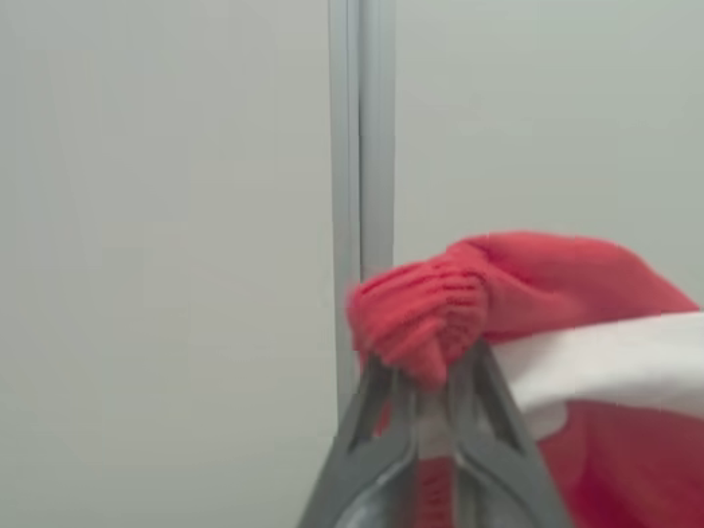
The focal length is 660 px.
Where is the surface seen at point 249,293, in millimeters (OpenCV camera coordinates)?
(-99, 30, 675)

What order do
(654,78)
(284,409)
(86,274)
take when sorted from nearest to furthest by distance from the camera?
(86,274), (284,409), (654,78)

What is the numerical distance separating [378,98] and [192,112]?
186 mm

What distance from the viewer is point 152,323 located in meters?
0.646

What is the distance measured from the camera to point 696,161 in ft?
2.808

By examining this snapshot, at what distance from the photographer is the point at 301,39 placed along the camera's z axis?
665 millimetres

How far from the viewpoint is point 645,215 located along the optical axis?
0.837 metres

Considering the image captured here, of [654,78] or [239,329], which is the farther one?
[654,78]

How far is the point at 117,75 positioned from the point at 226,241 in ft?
0.557

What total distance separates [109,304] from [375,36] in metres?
0.366

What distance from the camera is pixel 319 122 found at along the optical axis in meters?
0.681

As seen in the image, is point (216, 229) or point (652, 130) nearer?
point (216, 229)

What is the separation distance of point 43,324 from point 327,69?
1.155 ft

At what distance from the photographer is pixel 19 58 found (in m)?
0.587

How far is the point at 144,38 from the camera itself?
617mm

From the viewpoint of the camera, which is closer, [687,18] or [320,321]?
[320,321]

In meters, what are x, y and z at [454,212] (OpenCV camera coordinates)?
(0.118, -0.058, 0.749)

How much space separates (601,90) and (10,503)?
76.4cm

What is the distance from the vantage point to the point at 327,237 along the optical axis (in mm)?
698

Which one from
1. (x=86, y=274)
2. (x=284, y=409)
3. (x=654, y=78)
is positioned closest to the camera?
(x=86, y=274)

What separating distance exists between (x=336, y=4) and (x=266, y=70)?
0.098m

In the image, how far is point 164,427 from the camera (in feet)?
2.160

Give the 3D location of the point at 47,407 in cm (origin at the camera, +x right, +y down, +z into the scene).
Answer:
(-26.8, 13.0, 62.2)
